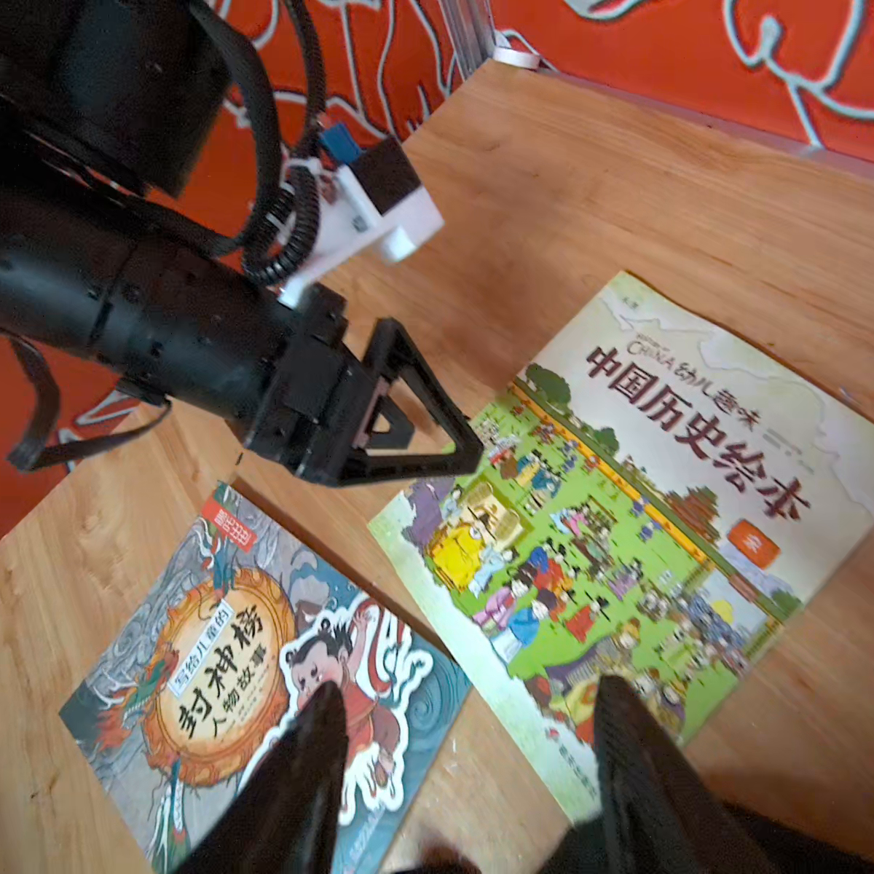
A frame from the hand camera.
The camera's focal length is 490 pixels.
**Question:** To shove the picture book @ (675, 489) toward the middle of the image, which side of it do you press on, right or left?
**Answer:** Right.

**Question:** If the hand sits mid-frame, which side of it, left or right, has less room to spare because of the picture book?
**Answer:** Right.

